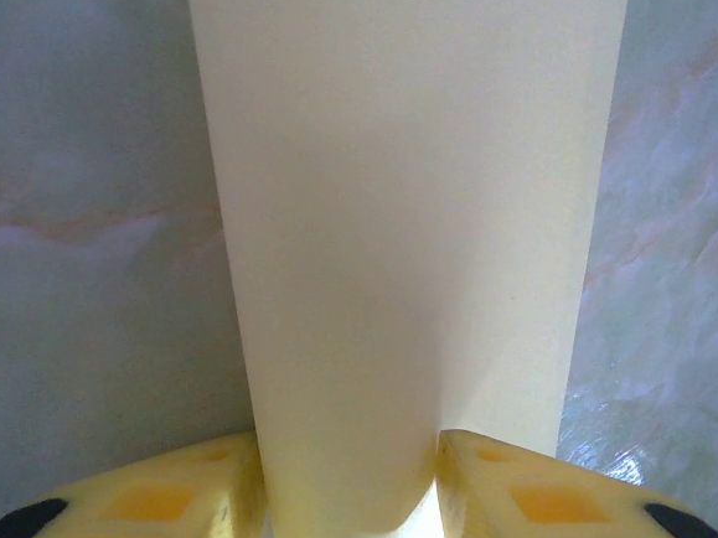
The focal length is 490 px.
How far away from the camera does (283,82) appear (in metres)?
0.070

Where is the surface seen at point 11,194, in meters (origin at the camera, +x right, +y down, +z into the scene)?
(-0.044, -0.010, 0.060)

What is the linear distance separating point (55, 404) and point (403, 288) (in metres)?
0.060

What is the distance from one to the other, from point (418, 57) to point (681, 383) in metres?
0.168

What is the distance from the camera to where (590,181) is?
11.6 centimetres

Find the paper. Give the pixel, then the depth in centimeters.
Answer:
[407,222], 8.7 centimeters

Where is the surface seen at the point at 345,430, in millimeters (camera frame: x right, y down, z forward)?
(-3, 31, 92)

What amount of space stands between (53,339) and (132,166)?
27 mm

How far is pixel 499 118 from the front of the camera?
9.2cm

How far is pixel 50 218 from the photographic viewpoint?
63 mm

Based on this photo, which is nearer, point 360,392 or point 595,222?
point 360,392

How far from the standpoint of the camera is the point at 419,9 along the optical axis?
0.252 ft

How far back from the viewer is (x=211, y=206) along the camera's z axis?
73mm

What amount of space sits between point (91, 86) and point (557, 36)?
0.269ft

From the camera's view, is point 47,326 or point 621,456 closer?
point 47,326

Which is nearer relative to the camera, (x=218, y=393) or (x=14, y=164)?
(x=14, y=164)

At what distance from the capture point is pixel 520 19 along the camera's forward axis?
8.7 cm

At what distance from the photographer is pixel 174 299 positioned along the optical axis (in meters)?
0.075
